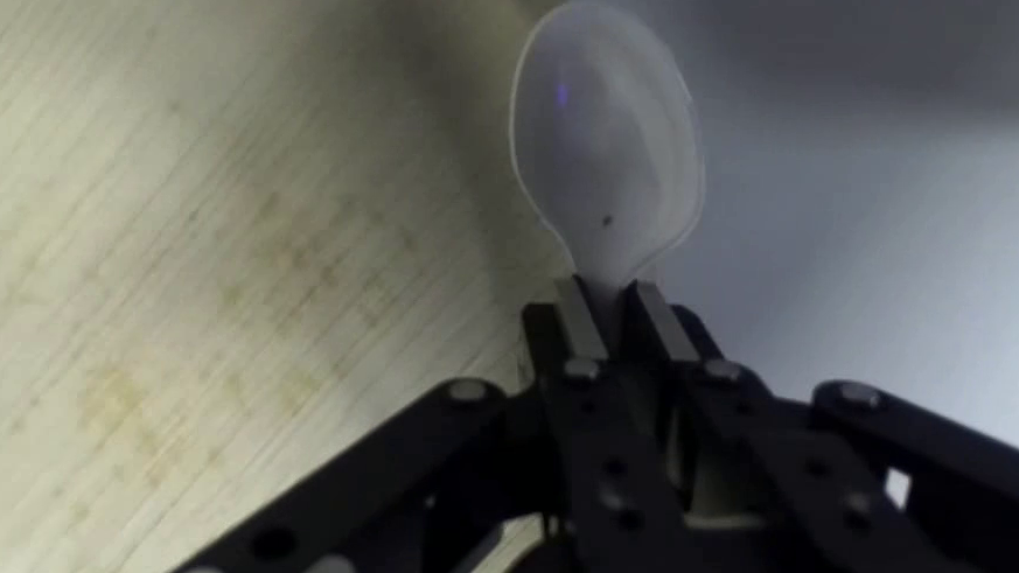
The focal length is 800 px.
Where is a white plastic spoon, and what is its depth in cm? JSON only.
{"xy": [606, 127], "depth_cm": 16.6}
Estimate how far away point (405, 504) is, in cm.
9.9
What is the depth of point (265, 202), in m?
0.203
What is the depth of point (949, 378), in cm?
23.2
